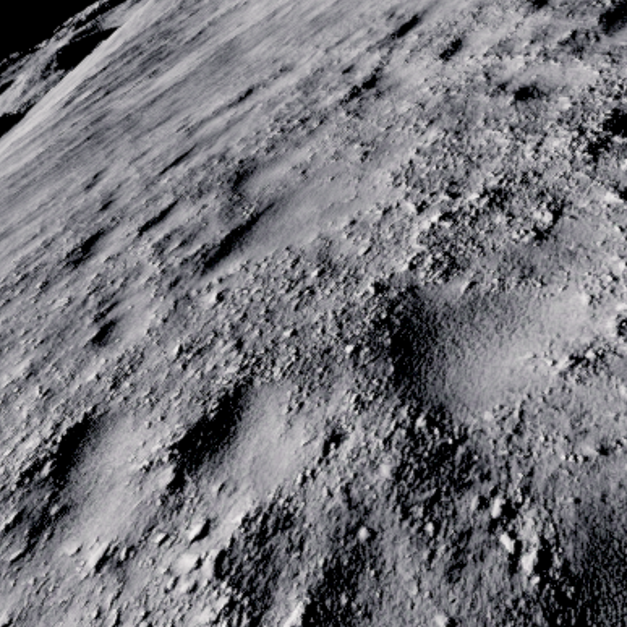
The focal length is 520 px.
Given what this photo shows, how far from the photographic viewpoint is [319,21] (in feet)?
42.1

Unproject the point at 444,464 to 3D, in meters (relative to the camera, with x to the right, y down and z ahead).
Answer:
(0.51, 0.60, 1.99)

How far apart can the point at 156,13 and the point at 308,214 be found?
53.5 metres

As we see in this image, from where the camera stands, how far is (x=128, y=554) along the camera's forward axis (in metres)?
2.27

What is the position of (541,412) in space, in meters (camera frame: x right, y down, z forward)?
(0.90, 0.39, 2.00)

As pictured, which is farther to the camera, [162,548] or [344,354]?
[344,354]

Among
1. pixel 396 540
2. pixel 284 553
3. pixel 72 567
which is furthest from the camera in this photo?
pixel 72 567

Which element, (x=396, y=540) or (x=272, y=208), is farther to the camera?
(x=272, y=208)

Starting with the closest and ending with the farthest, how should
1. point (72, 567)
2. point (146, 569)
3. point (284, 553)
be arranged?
point (284, 553) < point (146, 569) < point (72, 567)

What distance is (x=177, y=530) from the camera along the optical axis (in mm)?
2272

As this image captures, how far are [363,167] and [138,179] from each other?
478 centimetres

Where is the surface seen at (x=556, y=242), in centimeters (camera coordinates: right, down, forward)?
(131, -37, 283)

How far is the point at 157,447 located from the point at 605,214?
108 inches

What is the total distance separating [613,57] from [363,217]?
2.50m

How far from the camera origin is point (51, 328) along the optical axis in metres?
4.89

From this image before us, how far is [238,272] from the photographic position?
4142 millimetres

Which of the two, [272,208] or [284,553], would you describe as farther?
[272,208]

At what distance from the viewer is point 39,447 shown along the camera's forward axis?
330 centimetres

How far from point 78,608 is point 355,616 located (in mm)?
1281

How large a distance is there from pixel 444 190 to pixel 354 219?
27.5 inches

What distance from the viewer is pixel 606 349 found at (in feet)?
6.96

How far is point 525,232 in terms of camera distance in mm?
3013

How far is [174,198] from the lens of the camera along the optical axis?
6.62m
